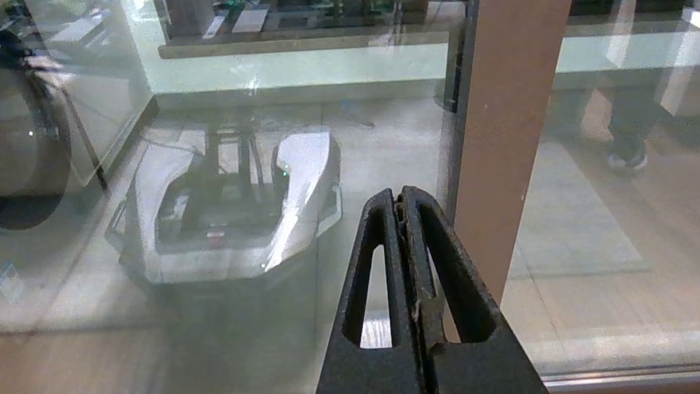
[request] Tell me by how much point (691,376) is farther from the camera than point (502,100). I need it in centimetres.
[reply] 64.0
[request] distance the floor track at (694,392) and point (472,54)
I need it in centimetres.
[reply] 128.2
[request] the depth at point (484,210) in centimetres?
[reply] 61.1
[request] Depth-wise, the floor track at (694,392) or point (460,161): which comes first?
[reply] point (460,161)
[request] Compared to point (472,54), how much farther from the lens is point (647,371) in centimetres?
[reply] 68.2
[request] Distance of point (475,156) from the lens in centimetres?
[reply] 55.8
